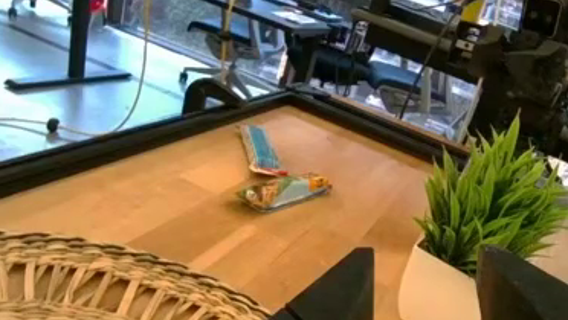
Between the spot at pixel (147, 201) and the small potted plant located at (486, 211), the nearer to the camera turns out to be the small potted plant located at (486, 211).
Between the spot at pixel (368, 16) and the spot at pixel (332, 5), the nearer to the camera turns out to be the spot at pixel (368, 16).
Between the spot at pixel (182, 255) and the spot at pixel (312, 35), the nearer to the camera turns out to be the spot at pixel (182, 255).
